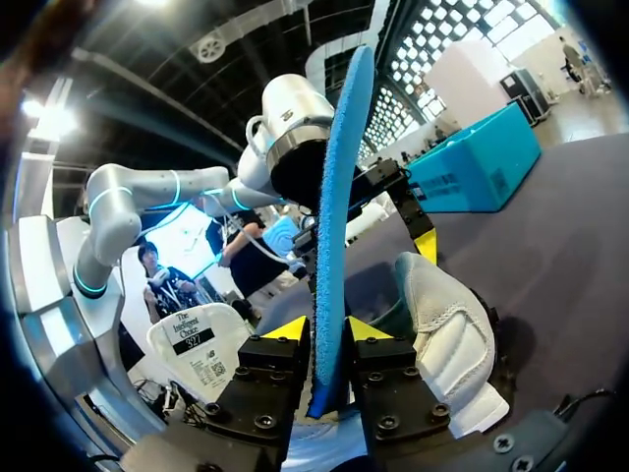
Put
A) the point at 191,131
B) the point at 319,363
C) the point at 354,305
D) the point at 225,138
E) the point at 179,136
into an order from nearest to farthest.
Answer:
the point at 319,363, the point at 354,305, the point at 179,136, the point at 191,131, the point at 225,138

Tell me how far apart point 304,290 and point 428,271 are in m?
0.62

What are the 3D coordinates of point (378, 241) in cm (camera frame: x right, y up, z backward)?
(15.7, 0.1, -63.2)

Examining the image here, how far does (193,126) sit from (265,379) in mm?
6201

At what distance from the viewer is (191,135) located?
159.84 inches

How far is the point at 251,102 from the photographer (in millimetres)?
4704

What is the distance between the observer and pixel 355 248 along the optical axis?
2.485 feet

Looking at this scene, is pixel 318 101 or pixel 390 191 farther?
pixel 318 101

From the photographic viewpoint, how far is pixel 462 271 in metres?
0.24

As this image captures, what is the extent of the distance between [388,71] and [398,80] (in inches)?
20.82

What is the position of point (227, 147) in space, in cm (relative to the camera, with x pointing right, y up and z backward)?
(-329.2, 308.8, -566.6)

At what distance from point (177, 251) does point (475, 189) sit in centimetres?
210.7

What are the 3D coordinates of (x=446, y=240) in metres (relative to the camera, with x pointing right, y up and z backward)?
(0.218, 0.003, -0.339)

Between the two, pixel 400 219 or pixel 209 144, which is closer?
pixel 400 219

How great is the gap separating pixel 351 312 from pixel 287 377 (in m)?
0.30

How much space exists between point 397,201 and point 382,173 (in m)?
0.03

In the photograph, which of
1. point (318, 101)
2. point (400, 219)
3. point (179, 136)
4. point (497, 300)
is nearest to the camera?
point (497, 300)

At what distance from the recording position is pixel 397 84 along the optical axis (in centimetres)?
548.1

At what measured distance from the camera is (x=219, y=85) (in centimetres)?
349.9

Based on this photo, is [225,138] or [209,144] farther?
[225,138]

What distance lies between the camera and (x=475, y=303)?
87 millimetres

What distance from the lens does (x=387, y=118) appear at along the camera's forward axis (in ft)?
21.62

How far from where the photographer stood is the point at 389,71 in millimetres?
5311
